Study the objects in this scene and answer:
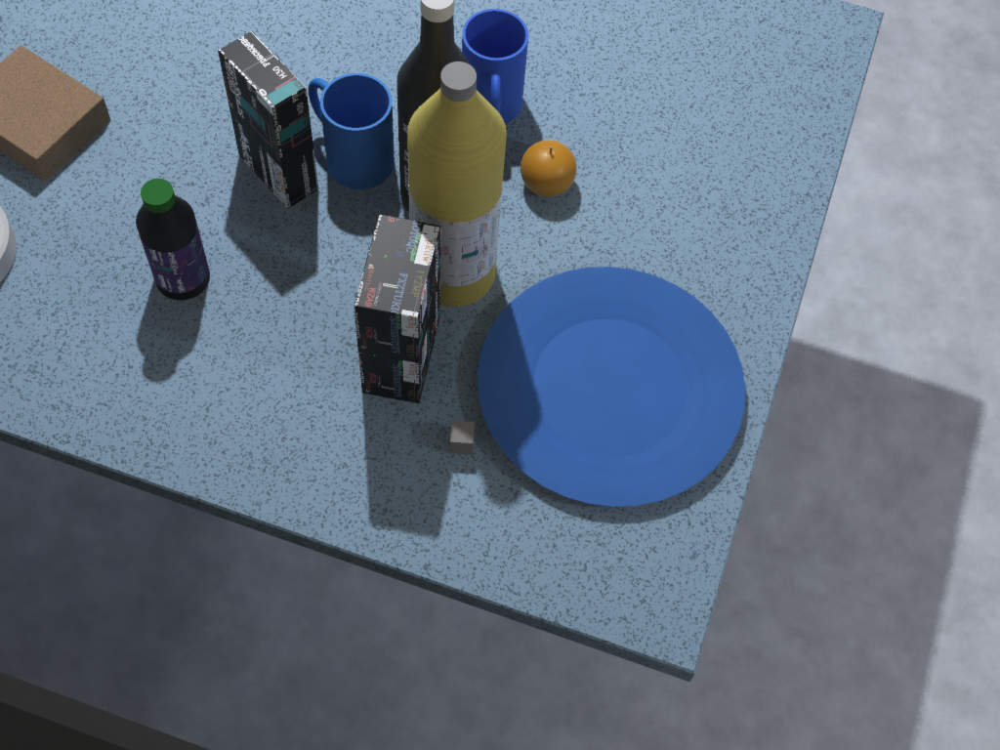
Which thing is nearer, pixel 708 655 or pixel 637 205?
pixel 637 205

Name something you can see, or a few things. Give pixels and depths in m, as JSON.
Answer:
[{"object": "mug", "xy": [498, 72], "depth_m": 1.453}]

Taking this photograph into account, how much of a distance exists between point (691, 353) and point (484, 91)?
1.174ft

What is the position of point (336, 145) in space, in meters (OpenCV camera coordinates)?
(-0.168, -0.235, 1.433)

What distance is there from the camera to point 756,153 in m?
1.536

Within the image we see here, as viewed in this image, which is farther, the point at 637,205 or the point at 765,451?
the point at 765,451

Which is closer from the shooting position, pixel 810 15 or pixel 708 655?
pixel 810 15

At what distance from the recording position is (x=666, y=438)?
4.487ft

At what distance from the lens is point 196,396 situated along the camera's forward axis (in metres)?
1.371

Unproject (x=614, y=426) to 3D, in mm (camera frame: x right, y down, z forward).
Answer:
(113, 50, 1372)

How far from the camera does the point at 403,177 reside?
1436 millimetres

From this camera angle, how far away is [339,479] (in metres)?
1.338

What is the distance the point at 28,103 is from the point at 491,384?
58.0cm

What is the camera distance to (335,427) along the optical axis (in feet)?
4.470

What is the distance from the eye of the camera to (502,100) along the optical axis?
1501mm

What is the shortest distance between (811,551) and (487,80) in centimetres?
88.4

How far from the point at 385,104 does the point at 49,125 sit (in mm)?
353

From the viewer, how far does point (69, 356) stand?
1.385m
